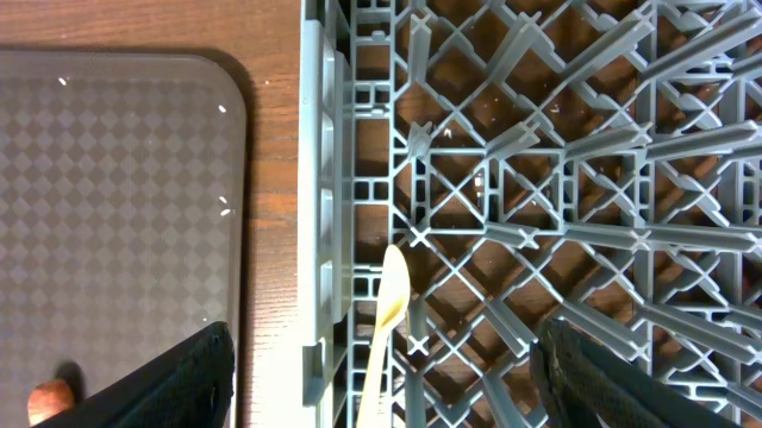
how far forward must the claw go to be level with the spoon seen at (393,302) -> 13 cm
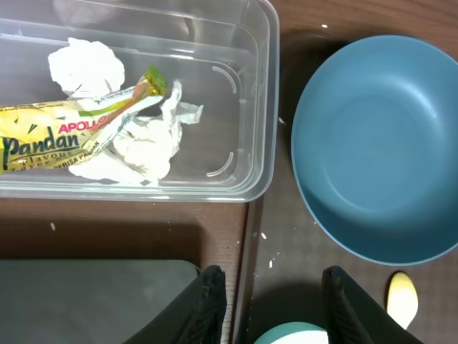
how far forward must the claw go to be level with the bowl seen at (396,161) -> 22 cm
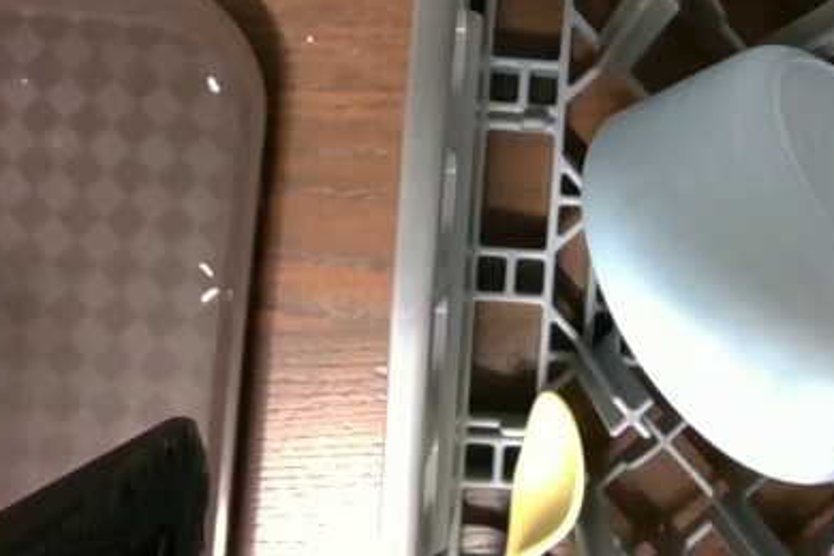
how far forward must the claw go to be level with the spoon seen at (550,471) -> 10 cm
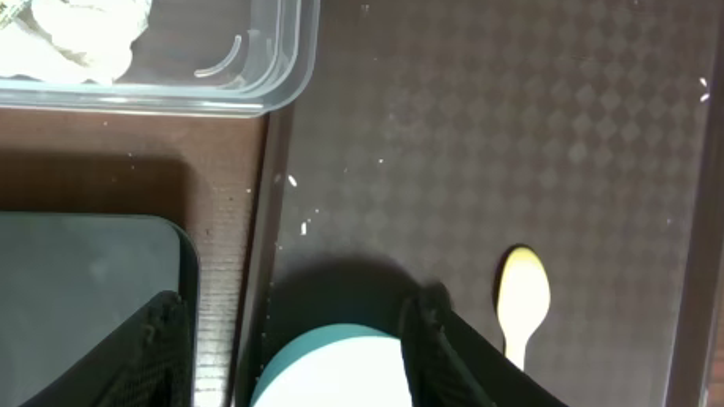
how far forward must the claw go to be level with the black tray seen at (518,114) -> 21 cm
